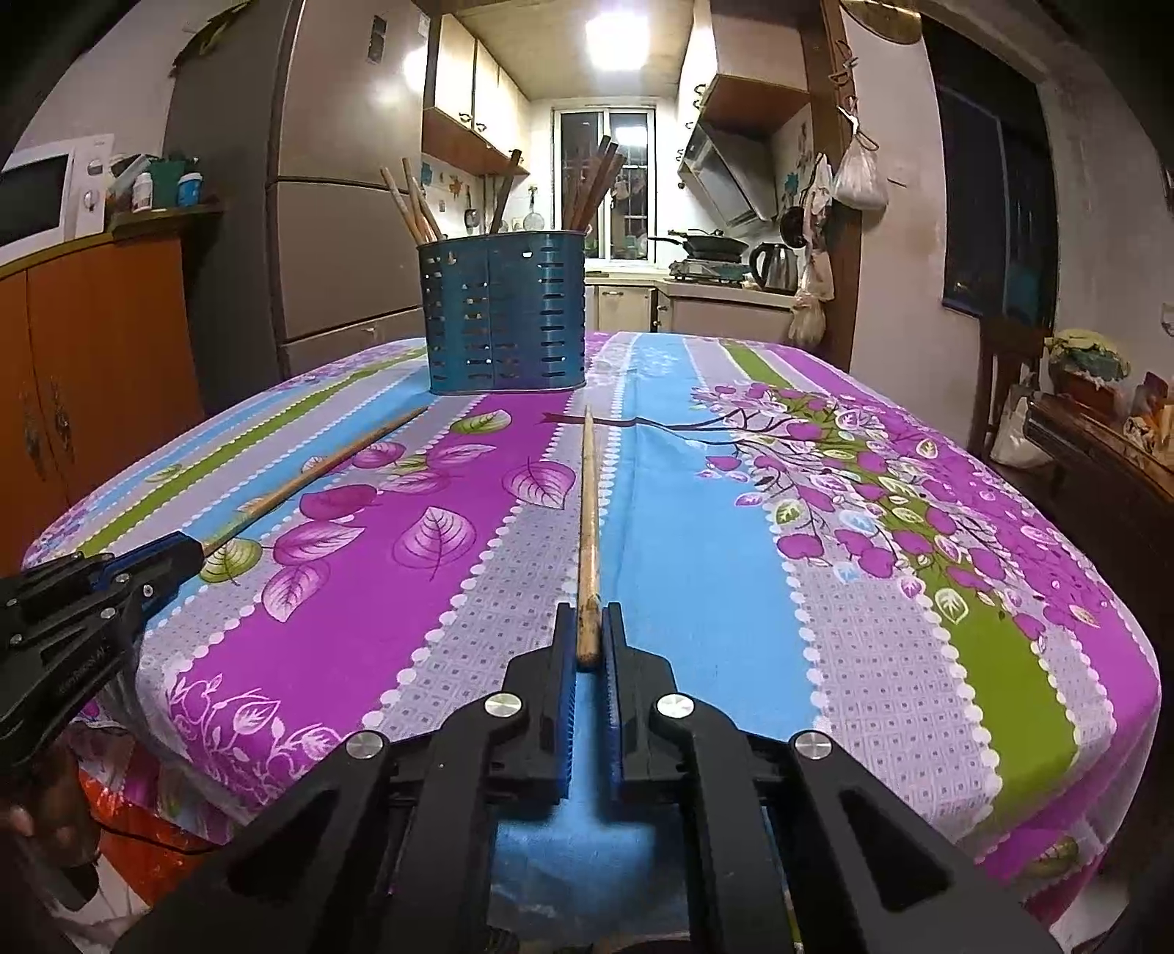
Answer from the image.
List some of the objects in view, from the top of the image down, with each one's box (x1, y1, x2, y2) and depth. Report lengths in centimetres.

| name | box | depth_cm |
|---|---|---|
| range hood | [679, 123, 778, 235] | 167.0 |
| white plastic bag | [832, 131, 889, 211] | 89.9 |
| blue utensil basket | [418, 230, 585, 395] | 35.7 |
| black frying pan | [649, 230, 748, 262] | 190.6 |
| electric kettle | [748, 243, 798, 294] | 148.4 |
| gas stove | [668, 258, 750, 285] | 191.2 |
| white plastic bag | [784, 289, 825, 351] | 127.6 |
| floral tablecloth | [28, 333, 1159, 939] | 16.8 |

